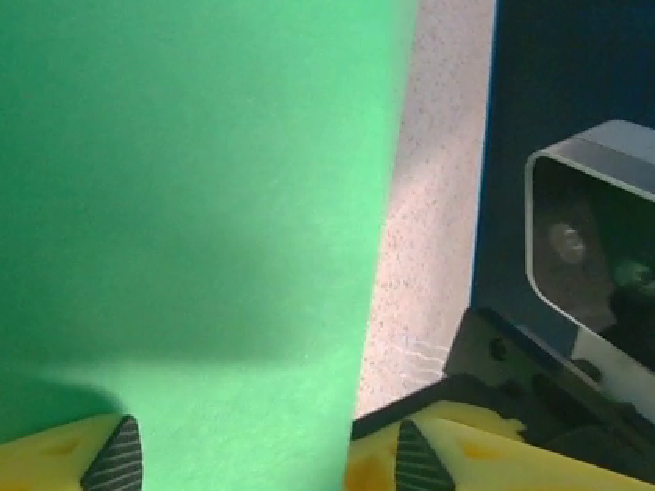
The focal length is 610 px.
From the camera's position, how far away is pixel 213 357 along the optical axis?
103 mm

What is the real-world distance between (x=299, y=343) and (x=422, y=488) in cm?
3.5

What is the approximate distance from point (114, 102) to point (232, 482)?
7.2 cm

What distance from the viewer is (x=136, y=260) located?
92 mm

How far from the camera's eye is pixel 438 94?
0.404 m

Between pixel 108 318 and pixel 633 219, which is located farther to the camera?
pixel 633 219

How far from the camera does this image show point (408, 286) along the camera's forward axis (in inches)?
16.01

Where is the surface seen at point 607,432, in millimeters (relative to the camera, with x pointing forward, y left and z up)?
(149, -64, -43)

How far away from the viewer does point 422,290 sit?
44.7 centimetres

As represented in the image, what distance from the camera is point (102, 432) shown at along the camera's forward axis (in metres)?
0.079

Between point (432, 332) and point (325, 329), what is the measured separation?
0.397 meters

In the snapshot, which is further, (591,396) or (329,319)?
(591,396)

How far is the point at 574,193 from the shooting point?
137 millimetres

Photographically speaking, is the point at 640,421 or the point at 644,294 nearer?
the point at 644,294

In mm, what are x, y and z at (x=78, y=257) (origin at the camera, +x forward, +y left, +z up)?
(87, 37, -2)

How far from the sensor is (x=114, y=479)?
3.18 inches

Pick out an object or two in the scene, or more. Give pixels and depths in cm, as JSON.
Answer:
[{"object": "green sheet", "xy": [105, 161], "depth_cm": 8.5}]

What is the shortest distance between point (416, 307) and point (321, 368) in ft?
1.079
